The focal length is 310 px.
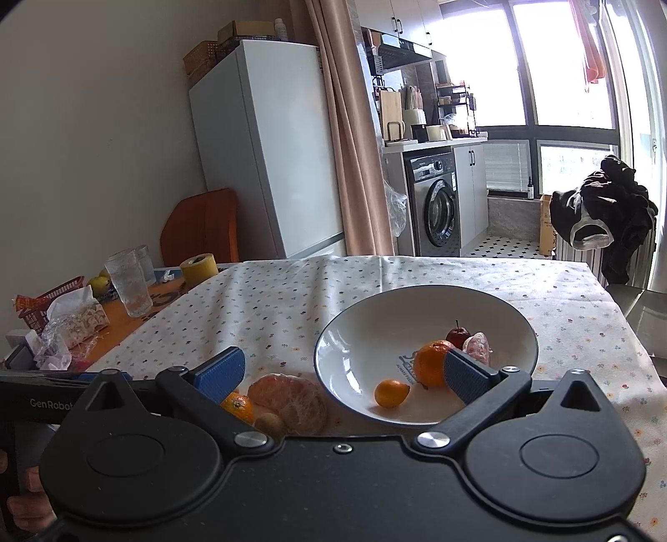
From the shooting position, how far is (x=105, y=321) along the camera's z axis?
1.619 ft

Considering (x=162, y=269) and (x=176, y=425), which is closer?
(x=176, y=425)

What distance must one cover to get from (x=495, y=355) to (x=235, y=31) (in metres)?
1.34

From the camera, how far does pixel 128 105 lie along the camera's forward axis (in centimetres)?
101.2

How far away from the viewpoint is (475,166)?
2277 millimetres

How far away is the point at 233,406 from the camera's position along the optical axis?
23.7 centimetres

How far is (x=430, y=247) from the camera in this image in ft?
6.17

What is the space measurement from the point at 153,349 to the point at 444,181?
1935 millimetres

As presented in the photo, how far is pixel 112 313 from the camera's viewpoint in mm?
555

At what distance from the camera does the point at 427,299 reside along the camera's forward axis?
0.35 meters

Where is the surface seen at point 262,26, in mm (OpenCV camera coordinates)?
(-341, -1058, 971)

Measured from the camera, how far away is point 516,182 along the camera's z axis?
7.865ft

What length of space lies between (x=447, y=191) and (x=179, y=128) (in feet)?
5.43

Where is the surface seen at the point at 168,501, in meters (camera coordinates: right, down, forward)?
(-0.029, 0.037, 0.035)

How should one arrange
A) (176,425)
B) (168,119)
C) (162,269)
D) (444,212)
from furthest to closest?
(444,212) > (168,119) > (162,269) > (176,425)

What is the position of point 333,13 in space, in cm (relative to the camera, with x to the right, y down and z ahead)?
(-4.1, -116.2, 101.9)

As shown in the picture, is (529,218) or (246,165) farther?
(529,218)

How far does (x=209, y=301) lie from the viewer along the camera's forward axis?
518 mm

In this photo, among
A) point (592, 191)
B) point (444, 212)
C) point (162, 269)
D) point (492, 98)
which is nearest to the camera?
point (162, 269)

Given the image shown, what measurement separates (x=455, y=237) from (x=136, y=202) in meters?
1.97

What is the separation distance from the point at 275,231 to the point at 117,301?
2.081 ft

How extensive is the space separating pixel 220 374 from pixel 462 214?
2.33 meters

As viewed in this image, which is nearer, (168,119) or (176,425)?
(176,425)
